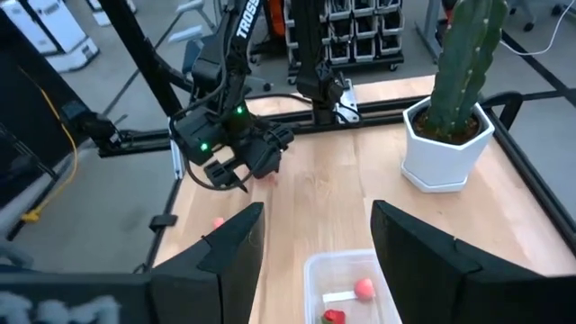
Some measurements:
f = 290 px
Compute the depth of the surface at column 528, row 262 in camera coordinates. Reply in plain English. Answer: About 45.0 cm.
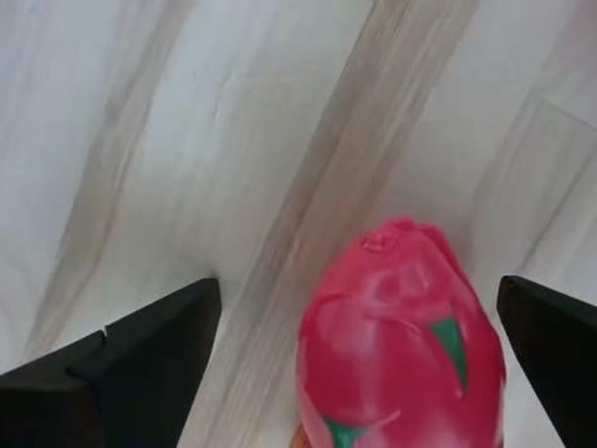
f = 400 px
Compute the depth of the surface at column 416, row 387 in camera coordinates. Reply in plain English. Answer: About 7.5 cm.
